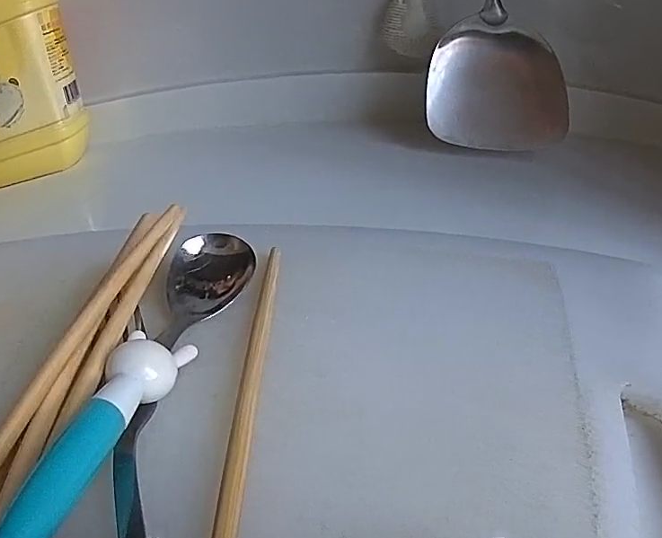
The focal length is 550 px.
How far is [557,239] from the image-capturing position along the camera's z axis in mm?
266

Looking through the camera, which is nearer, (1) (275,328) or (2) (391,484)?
(2) (391,484)

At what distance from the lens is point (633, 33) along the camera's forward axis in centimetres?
37.3

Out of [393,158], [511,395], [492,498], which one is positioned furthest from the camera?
[393,158]

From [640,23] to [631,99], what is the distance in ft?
0.221

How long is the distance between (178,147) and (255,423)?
1.036ft

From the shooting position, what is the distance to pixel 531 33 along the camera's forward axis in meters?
0.334

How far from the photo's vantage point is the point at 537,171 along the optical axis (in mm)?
339

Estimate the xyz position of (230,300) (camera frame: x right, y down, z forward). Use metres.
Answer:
(-0.038, 0.011, 0.209)

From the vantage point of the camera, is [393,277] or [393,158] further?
[393,158]

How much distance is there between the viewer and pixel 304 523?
0.132 meters

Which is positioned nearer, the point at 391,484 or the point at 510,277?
the point at 391,484

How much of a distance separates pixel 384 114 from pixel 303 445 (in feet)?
1.104

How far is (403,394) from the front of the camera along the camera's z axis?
168mm

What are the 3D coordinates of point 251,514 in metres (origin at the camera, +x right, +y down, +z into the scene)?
(-0.021, 0.064, 0.134)

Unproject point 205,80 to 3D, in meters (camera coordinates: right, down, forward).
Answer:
(-0.105, -0.168, 0.453)

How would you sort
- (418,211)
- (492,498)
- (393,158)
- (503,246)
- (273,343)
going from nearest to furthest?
(492,498)
(273,343)
(503,246)
(418,211)
(393,158)

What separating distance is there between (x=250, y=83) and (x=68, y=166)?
0.541 feet

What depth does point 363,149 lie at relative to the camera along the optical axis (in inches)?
14.82

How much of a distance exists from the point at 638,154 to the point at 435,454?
0.346m

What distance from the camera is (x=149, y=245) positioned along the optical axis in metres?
0.208

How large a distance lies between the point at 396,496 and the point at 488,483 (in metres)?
0.026

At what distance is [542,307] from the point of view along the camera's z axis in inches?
7.99
